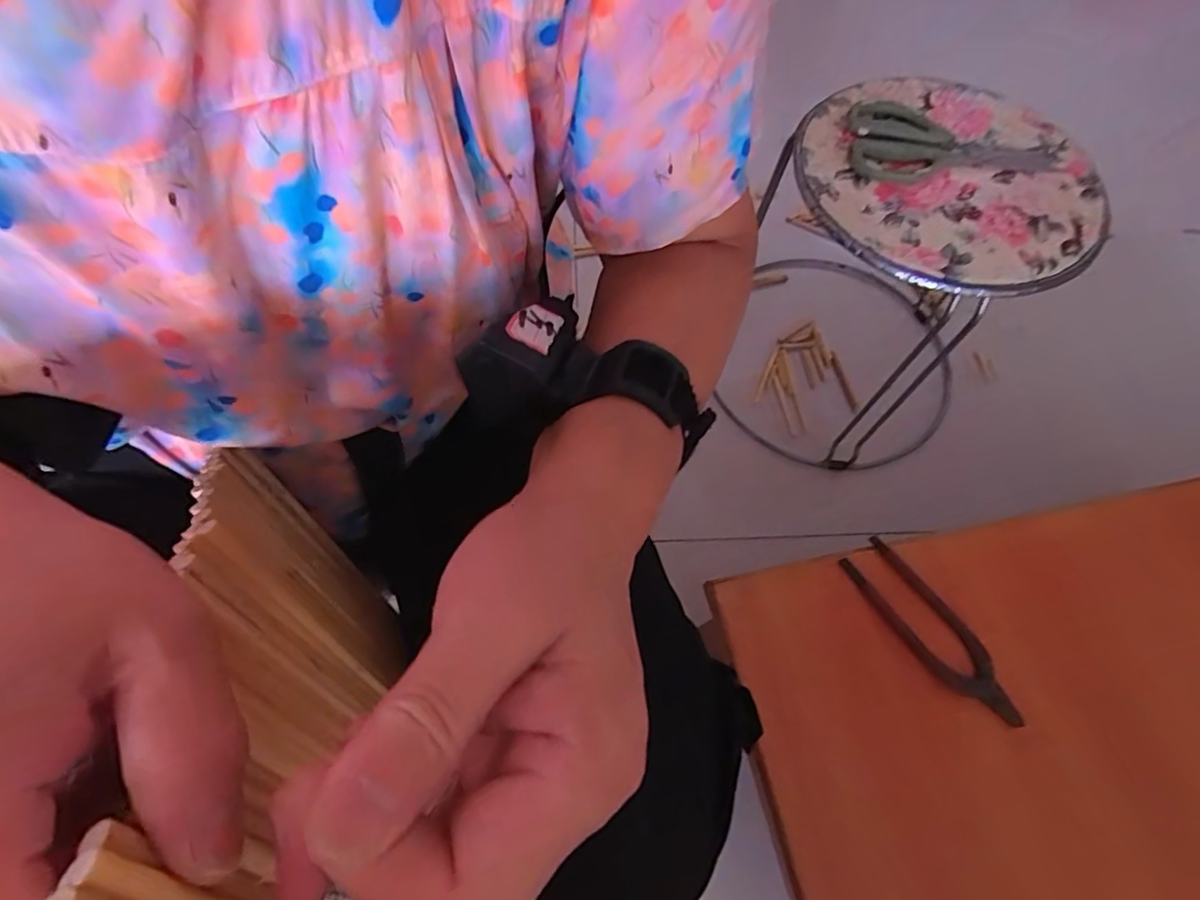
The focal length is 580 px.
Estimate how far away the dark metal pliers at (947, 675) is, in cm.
44.2
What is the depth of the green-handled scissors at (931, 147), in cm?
57.1
